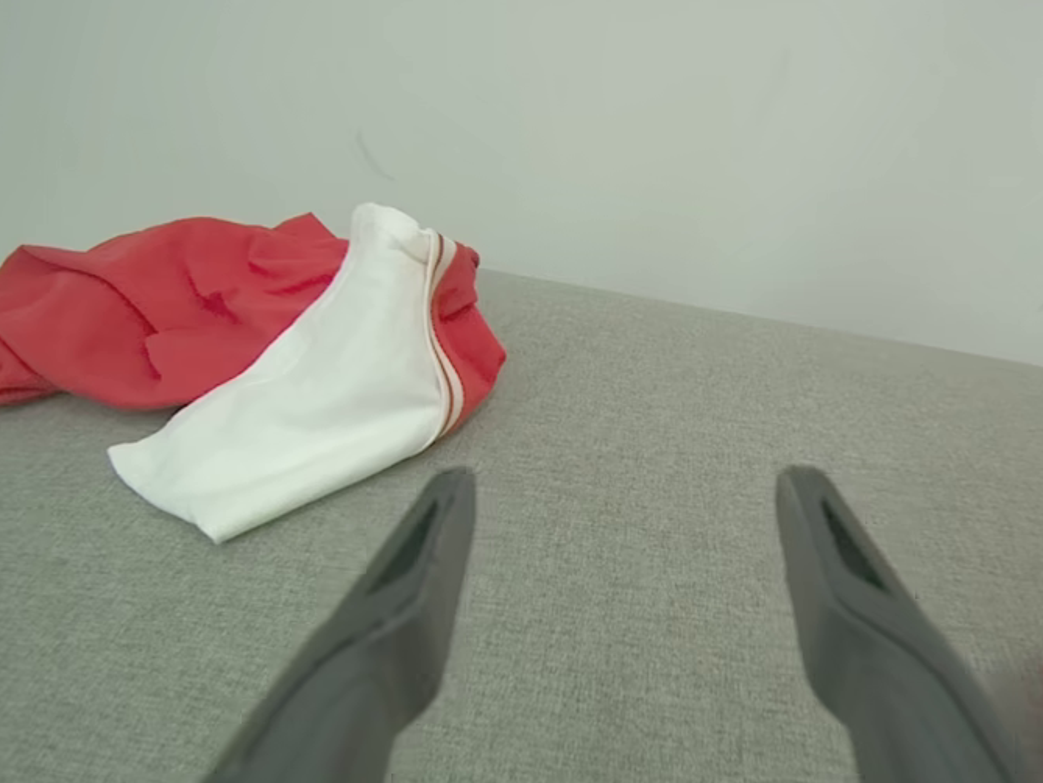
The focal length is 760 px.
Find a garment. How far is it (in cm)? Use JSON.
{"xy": [370, 379], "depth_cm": 25.7}
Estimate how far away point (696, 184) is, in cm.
58.8
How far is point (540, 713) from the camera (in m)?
0.194
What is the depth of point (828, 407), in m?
0.342
